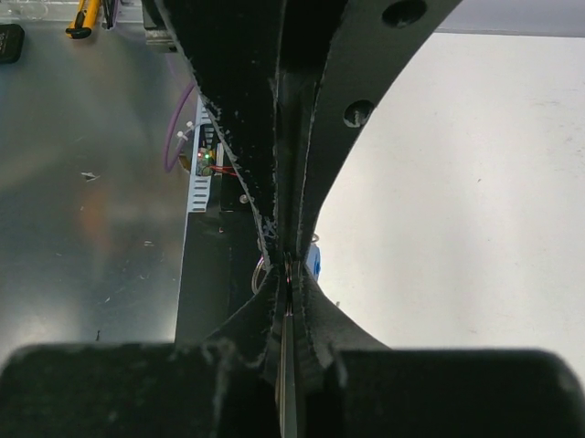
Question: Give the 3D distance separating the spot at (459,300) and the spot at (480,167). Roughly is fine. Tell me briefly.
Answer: Just about 21 centimetres.

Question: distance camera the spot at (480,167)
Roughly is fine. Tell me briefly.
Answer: The spot at (480,167) sits about 61 centimetres away.

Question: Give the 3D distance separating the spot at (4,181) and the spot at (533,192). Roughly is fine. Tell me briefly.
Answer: 79 centimetres or so.

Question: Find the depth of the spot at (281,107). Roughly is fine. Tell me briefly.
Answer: That's 10 centimetres.

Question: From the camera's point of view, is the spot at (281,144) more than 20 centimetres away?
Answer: No.

